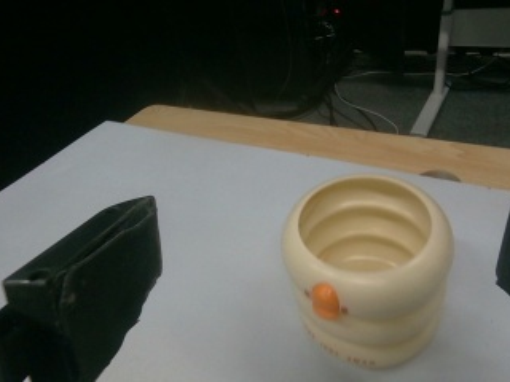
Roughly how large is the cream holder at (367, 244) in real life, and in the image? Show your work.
Real size ≈ 12.4 cm
Edges: (345, 359), (382, 175)
Size in pixels = sqrt((382 - 345)^2 + (359 - 175)^2) = 188 px
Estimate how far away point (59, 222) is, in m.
0.415
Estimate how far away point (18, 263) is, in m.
0.374
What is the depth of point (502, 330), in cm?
24.0
